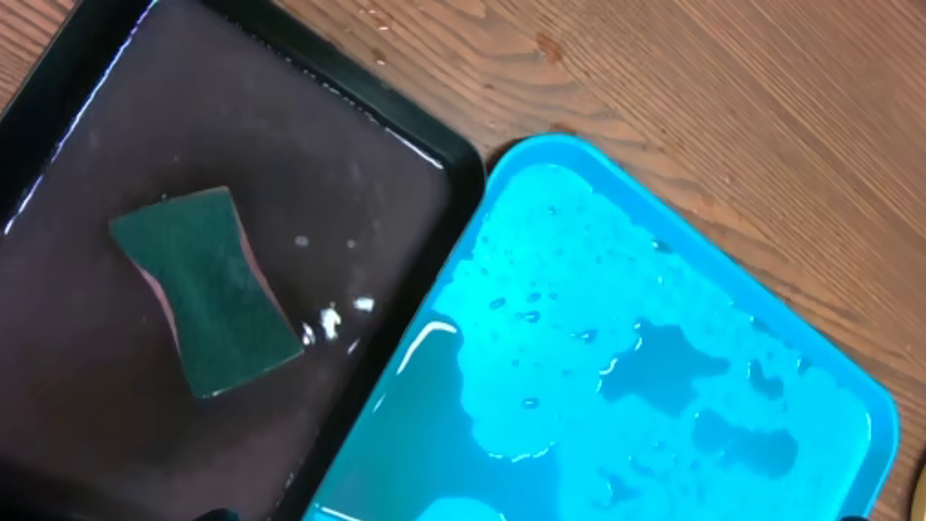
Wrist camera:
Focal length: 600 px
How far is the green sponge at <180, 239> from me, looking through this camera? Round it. 27 cm
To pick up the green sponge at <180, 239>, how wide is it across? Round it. 5 cm
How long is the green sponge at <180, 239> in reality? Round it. 9 cm
